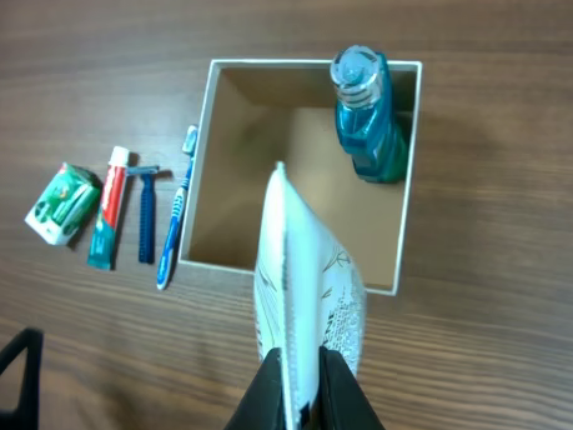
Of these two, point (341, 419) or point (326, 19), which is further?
point (326, 19)

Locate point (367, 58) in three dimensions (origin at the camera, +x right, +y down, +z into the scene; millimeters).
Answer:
(53, -101, 259)

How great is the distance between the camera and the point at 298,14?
46.8cm

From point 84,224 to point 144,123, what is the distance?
14.5cm

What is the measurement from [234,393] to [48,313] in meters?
0.260

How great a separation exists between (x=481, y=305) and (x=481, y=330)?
0.023m

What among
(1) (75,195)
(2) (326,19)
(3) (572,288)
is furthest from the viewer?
(1) (75,195)

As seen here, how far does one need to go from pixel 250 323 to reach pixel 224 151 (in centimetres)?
18.2

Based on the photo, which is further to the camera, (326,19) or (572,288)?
(326,19)

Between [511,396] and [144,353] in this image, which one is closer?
[511,396]

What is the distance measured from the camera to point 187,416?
444 mm

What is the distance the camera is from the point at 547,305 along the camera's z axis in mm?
355

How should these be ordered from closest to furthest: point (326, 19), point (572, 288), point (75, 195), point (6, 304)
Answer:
point (572, 288), point (326, 19), point (75, 195), point (6, 304)

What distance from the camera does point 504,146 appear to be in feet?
1.257

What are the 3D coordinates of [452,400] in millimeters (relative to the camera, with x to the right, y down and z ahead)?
(157, 175, 368)

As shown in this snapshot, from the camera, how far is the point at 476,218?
0.383 metres

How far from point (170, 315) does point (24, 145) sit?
31.6 centimetres

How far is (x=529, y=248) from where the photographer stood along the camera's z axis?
36.5 centimetres

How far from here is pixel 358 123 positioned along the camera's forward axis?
297 mm

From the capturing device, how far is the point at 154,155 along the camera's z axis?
1.640 ft

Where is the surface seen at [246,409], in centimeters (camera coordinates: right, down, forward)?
(-0.6, 3.1, 6.4)

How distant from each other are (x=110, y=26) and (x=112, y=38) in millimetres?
18

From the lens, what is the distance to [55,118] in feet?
1.813
